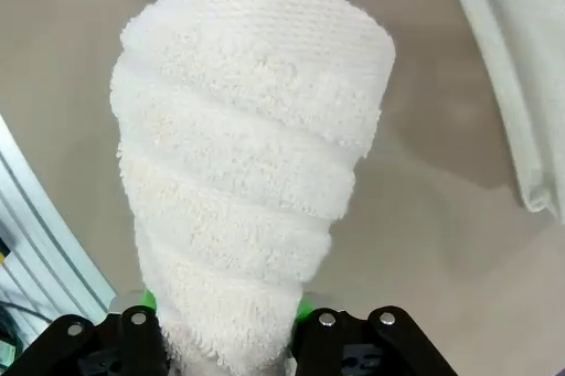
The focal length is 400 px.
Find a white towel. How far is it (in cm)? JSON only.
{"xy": [251, 75], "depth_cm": 8.8}
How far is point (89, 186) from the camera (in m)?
0.262
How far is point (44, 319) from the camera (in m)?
0.451
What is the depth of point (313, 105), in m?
0.090
